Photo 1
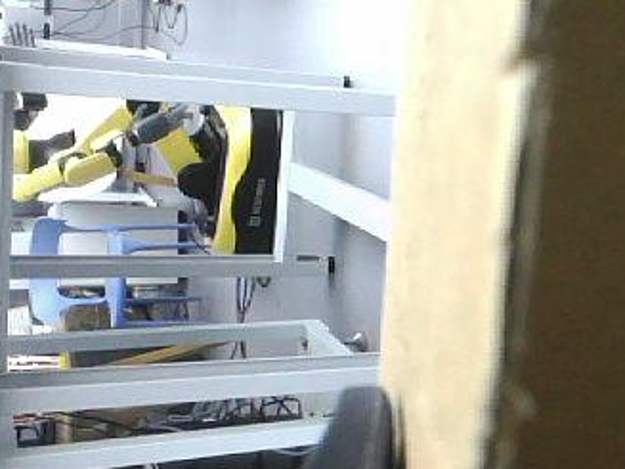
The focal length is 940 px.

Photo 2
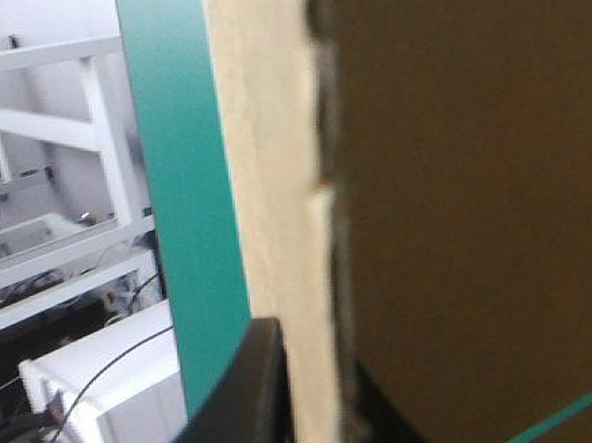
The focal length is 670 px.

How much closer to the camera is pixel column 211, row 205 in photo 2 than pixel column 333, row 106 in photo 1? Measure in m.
1.32

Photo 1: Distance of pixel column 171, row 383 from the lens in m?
1.64

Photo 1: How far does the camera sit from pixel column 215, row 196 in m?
3.40

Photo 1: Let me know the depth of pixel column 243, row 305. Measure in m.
3.50

